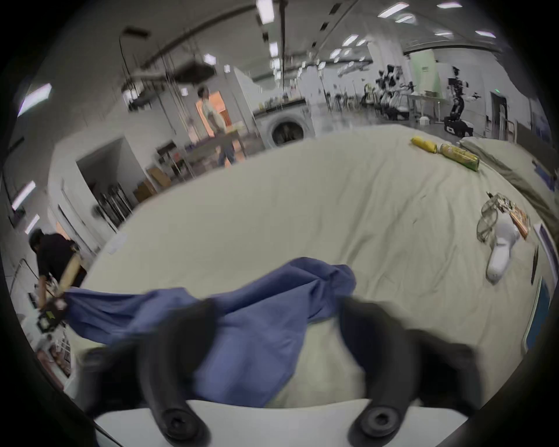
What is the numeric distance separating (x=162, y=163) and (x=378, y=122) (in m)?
6.822

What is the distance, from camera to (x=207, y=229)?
409 mm

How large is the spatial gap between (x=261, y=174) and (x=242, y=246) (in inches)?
13.87

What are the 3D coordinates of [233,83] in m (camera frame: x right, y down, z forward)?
(-1.753, -5.263, 4.569)

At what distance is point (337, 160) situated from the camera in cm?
49.1

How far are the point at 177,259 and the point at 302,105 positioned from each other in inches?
69.92

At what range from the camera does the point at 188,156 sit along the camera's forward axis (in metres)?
1.585

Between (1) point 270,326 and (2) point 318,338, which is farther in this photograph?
(2) point 318,338

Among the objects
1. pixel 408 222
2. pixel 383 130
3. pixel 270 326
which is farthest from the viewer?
pixel 383 130

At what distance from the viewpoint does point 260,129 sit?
1.603 metres

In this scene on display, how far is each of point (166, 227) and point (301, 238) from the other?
50.9cm

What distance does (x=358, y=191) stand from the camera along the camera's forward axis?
1.112ft

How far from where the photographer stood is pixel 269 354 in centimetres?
10.4

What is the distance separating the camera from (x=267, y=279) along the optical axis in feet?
0.481

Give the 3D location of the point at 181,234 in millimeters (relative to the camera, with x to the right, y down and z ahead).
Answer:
(-293, 32, 436)

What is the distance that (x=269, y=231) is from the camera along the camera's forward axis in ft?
1.086

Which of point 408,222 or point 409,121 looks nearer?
point 408,222

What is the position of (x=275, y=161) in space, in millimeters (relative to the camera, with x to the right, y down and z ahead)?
(-17, -257, 657)

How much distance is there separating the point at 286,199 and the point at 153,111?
23.918 ft

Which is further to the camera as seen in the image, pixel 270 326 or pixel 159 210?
pixel 159 210

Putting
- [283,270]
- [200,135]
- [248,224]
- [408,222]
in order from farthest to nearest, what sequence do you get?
[200,135] > [248,224] > [408,222] > [283,270]

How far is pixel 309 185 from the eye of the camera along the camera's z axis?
1.386 ft

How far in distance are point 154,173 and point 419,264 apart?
6076 millimetres
